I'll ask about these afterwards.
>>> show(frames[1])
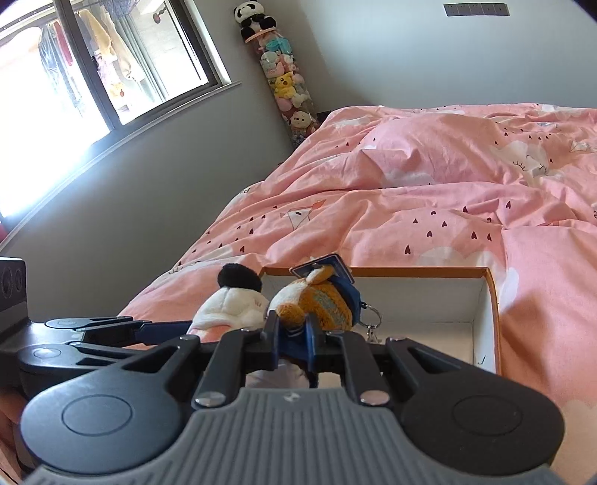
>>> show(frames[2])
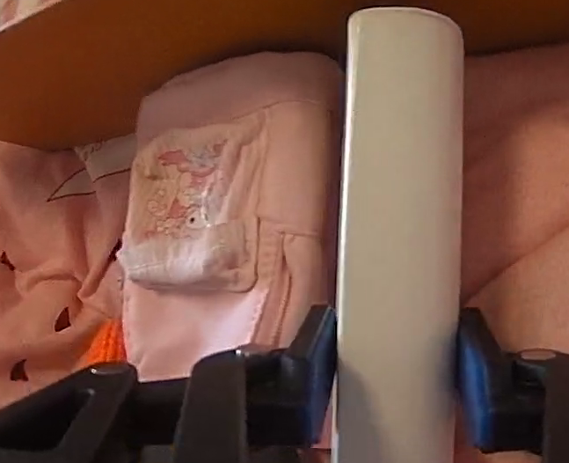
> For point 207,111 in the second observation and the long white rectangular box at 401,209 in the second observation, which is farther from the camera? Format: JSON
{"value": "point 207,111 in the second observation"}
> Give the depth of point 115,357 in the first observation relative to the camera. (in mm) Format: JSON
{"value_mm": 123}
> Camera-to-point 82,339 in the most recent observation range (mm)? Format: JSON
{"value_mm": 313}
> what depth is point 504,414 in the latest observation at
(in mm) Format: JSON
{"value_mm": 94}
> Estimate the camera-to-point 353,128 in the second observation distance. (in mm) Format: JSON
{"value_mm": 136}
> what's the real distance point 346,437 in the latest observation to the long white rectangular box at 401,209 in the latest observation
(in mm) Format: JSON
{"value_mm": 47}
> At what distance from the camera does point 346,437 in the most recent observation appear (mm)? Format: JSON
{"value_mm": 128}
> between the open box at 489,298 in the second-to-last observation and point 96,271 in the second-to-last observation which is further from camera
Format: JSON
{"value": "point 96,271 in the second-to-last observation"}
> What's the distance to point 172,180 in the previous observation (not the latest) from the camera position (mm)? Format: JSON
{"value_mm": 1435}
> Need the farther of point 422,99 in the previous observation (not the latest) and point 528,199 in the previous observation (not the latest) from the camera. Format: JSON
{"value": "point 422,99 in the previous observation (not the latest)"}
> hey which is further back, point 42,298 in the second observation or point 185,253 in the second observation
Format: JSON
{"value": "point 42,298 in the second observation"}
